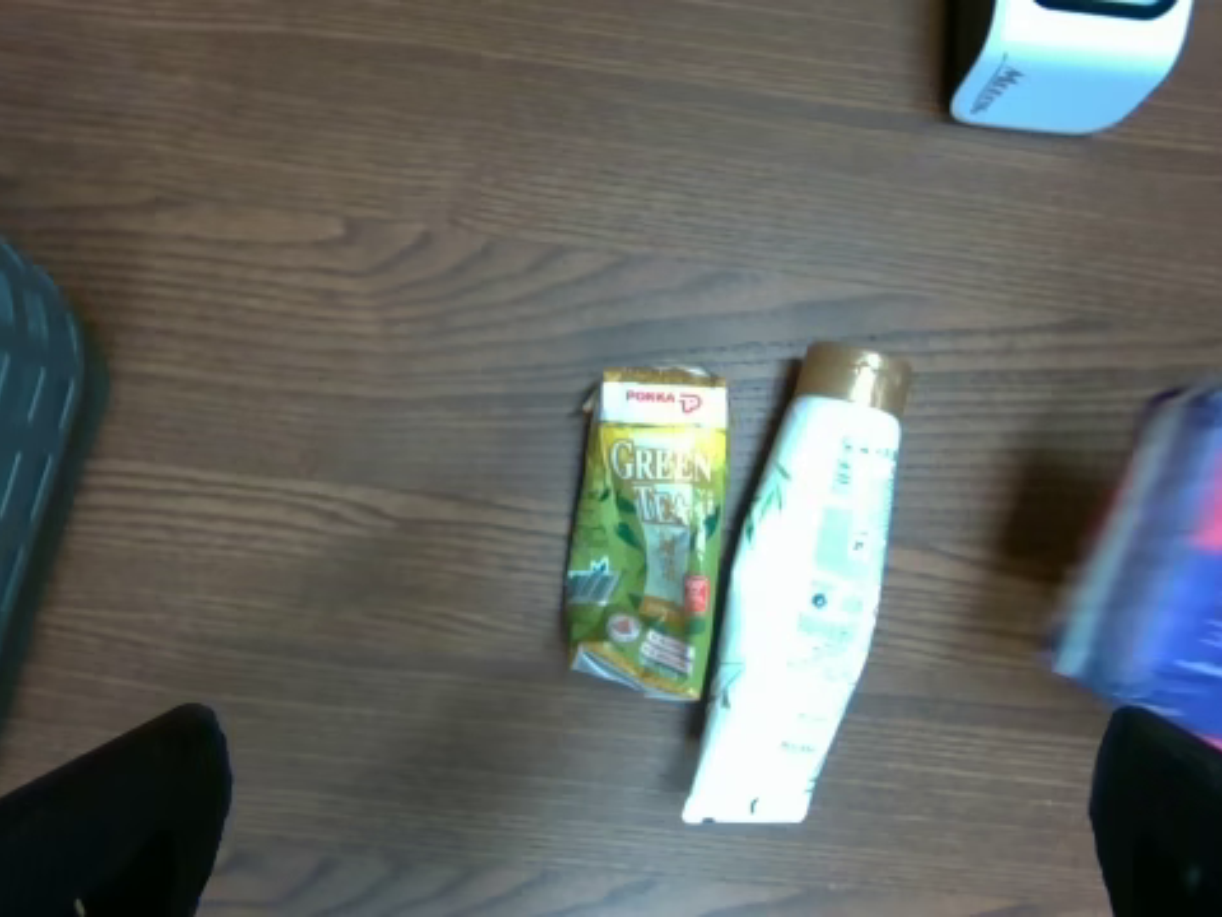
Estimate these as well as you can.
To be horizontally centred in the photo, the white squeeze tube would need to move left.
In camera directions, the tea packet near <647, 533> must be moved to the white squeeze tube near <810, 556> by 69 mm to the right, 11 mm down and 11 mm forward.
